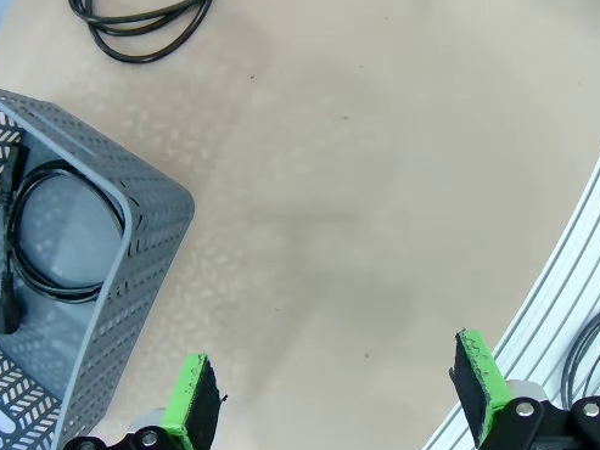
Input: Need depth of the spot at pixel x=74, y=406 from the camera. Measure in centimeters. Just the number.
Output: 28.3
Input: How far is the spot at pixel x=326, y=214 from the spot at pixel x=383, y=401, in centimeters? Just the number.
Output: 17.4
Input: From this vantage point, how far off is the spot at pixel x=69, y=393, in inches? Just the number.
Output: 10.3
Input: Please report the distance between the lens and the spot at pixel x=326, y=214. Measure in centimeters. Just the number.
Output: 34.8
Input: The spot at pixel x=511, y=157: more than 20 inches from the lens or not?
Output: No.
